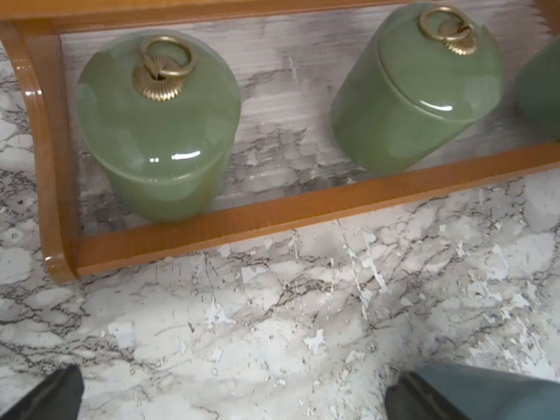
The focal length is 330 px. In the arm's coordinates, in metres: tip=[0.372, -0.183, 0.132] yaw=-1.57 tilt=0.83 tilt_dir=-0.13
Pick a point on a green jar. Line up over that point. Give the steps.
Green jar: at (157, 91)
Spot straight below the gripper: (205, 353)
Gap right in the image ≈ -0.029 m
Gap up in the image ≈ 0.100 m
Image right, in the arm's axes = (cos(yaw), sin(yaw)) = (cos(-1.57), sin(-1.57)) = (0.001, -1.000)
Image up, in the arm's axes = (-sin(yaw), cos(yaw)) = (1.000, 0.001)
Move = gap right × image right + gap up × image up = -0.029 × (0.001, -1.000) + 0.100 × (1.000, 0.001) = (0.100, 0.029) m
New position = tip + move = (0.372, -0.183) + (0.100, 0.029) = (0.472, -0.154) m
Length of the move = √(0.100² + 0.029²) = 0.104 m
Already lined up (within 0.02 m)? 0.104 ≥ 0.02, so no
